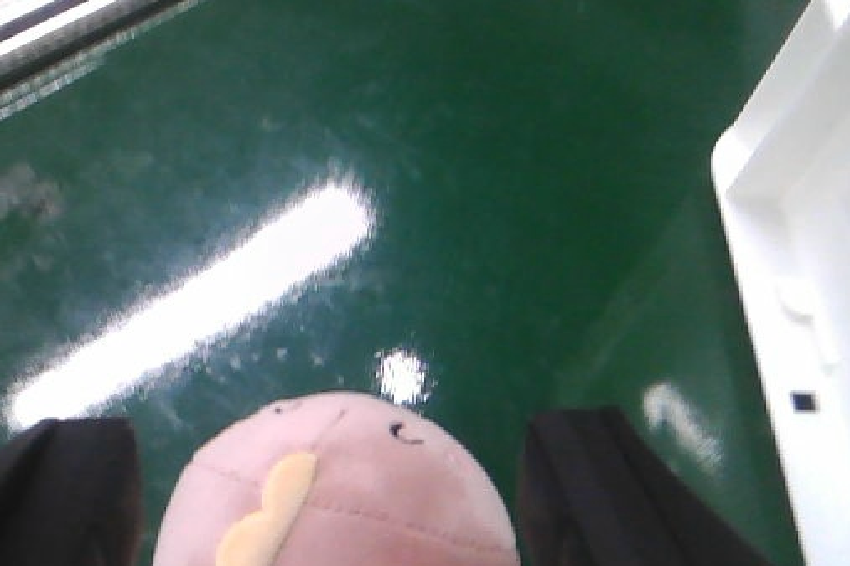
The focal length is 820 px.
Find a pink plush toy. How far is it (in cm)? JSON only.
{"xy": [336, 553], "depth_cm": 16.1}
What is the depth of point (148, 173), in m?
0.302
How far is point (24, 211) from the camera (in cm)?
29.6
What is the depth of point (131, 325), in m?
0.271
